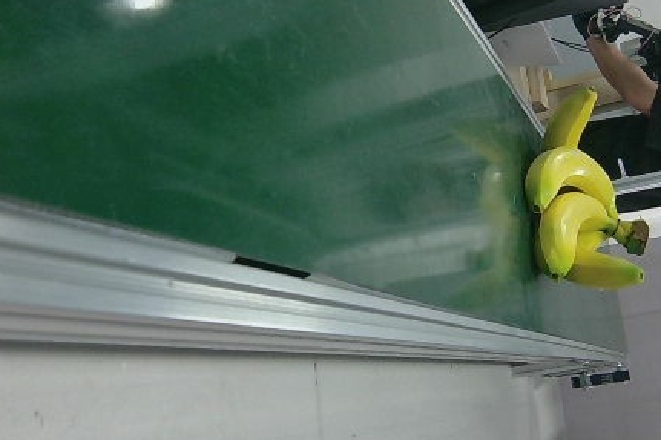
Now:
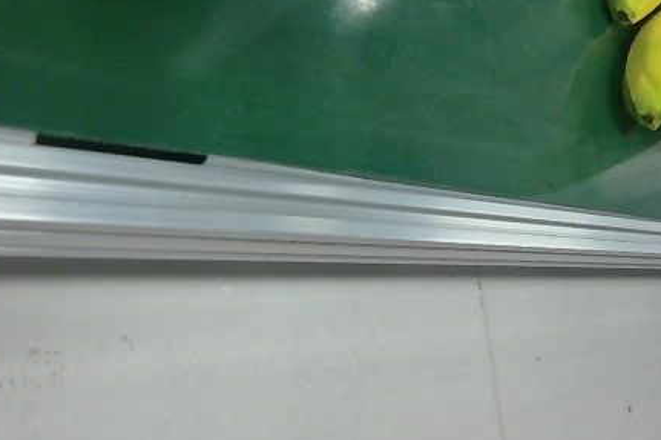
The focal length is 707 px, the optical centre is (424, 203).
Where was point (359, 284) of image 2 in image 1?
[227, 363]
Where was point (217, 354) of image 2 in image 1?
[112, 431]
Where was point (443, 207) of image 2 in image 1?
[407, 315]
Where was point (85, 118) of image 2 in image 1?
[258, 246]
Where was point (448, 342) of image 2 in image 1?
[290, 420]
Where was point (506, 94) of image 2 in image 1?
[431, 222]
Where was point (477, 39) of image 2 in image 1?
[418, 177]
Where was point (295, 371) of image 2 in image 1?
out of view
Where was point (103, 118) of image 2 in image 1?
[265, 246]
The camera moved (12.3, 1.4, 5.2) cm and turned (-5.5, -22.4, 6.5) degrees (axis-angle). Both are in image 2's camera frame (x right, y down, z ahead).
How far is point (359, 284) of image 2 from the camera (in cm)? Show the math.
In image 1: (227, 363)
Lens distortion: small
Corrected for the turn = (227, 363) rotated by (5.5, 22.4, -6.5) degrees = (524, 294)
Parallax in x = 524 - 359 = 165 px
Pixels from centre = 524 - 424 = 100 px
Depth = (focal length * move right - pixels from centre * move ahead) / parallax = (707 * 12.3 - 100 * 5.2) / 165 = (8696.1 - 520) / 165 = 8176.1 / 165 = 49.6 cm
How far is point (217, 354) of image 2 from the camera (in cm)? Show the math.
In image 1: (112, 431)
Lens distortion: small
Corrected for the turn = (112, 431) rotated by (5.5, 22.4, -6.5) degrees = (431, 358)
Parallax in x = 431 - 217 = 214 px
Pixels from centre = 431 - 424 = 7 px
Depth = (focal length * move right - pixels from centre * move ahead) / parallax = (707 * 12.3 - 7 * 5.2) / 214 = (8696.1 - 36.4) / 214 = 8659.7 / 214 = 40.5 cm
